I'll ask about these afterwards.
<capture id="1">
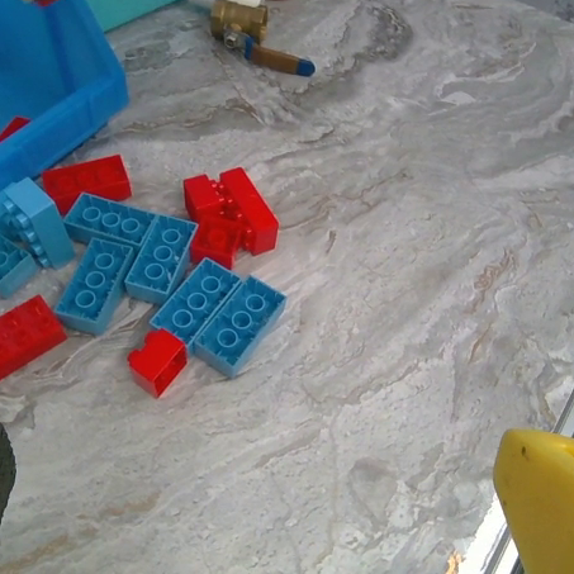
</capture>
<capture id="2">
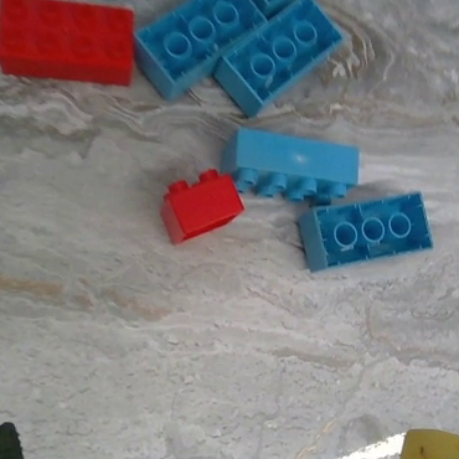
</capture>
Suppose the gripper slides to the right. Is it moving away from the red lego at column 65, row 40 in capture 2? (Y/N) Y
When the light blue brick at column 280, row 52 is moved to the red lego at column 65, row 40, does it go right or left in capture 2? Left
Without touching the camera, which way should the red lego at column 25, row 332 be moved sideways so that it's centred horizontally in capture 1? Right
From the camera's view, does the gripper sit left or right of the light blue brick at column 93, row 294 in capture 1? Right
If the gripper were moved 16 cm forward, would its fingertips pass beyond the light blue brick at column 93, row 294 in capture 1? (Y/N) N
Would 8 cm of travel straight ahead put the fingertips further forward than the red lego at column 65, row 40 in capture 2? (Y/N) N
